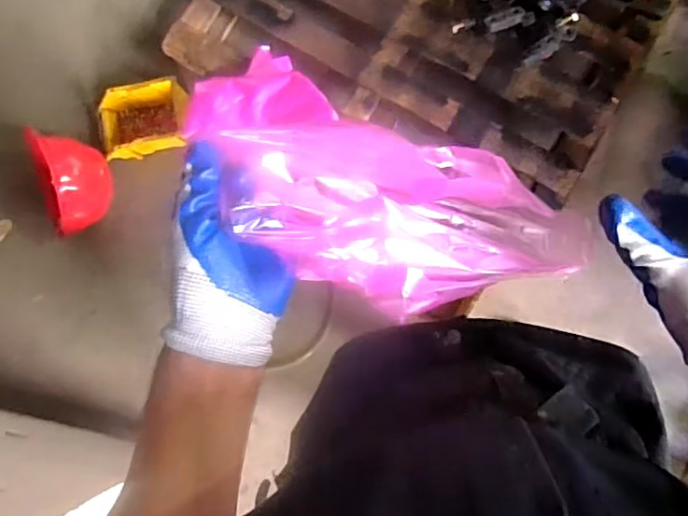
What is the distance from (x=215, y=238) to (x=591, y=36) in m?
1.155

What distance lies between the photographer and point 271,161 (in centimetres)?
41.3

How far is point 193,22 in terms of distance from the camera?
148.3 centimetres

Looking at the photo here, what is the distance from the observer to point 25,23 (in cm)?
178.6

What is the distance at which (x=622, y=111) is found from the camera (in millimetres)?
1322

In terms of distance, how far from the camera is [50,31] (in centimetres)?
178.5

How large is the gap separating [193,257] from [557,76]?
1.134 metres

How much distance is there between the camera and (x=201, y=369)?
14.83 inches

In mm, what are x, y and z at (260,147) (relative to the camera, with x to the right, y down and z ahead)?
(-58, -77, 413)

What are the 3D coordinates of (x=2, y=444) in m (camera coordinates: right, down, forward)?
(-0.749, 0.409, 1.354)

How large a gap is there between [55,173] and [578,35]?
120.5 centimetres

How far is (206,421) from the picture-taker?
377mm

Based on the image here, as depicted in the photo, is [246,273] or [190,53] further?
[190,53]

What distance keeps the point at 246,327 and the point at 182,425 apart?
2.74 inches

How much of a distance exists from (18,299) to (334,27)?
1.110 m

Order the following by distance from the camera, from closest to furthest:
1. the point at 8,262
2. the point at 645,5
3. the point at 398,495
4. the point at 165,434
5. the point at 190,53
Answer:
1. the point at 398,495
2. the point at 165,434
3. the point at 645,5
4. the point at 190,53
5. the point at 8,262

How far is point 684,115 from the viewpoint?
1.244 meters

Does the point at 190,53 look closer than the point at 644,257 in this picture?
No

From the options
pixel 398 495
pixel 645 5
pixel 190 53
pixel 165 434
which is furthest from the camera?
pixel 190 53

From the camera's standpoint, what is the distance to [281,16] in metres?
1.402

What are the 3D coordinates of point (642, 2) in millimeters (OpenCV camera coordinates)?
(652, -558, 1252)

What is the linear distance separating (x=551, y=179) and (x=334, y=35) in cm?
61.3

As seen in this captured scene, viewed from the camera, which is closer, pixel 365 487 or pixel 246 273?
pixel 365 487
